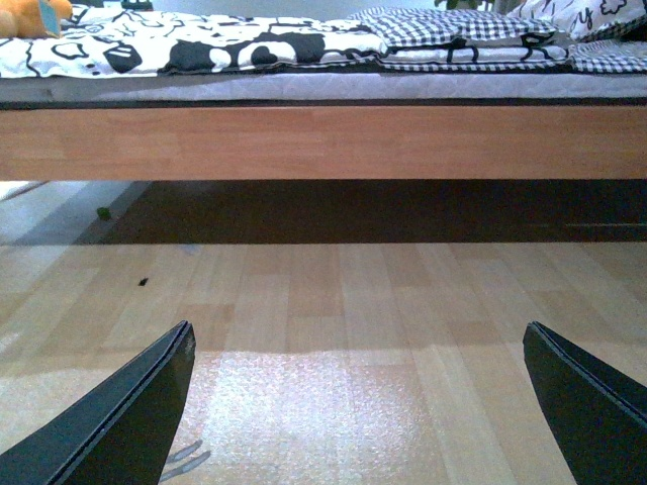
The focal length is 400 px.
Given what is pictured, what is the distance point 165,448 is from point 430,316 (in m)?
0.885

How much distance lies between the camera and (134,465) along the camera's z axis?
7.5 centimetres

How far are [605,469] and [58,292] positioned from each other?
44.66 inches

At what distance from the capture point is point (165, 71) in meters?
0.859

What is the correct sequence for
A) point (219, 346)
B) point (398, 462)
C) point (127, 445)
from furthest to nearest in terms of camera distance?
point (219, 346), point (398, 462), point (127, 445)

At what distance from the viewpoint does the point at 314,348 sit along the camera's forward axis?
2.745 ft

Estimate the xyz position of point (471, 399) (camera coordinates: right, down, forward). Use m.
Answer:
(0.265, 0.273, 0.716)

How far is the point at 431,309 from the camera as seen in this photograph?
938mm

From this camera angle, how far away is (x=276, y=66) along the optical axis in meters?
0.877

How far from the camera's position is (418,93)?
0.884 m

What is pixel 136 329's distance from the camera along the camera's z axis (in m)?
0.874

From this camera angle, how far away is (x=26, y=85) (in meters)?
0.859

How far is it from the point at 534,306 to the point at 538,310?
0.050 feet

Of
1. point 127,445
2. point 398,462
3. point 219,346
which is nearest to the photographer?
point 127,445

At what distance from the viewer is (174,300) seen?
949 millimetres

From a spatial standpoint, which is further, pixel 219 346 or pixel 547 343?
pixel 219 346

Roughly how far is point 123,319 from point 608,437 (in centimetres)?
97.5

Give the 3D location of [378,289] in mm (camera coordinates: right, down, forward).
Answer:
(136, 105, 994)

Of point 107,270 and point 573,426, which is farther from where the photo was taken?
point 107,270

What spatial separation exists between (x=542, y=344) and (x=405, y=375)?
0.723 meters

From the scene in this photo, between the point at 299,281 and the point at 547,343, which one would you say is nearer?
the point at 547,343

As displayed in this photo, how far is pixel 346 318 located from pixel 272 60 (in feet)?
1.939

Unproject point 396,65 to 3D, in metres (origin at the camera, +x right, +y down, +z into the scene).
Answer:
(0.162, -0.403, 0.887)
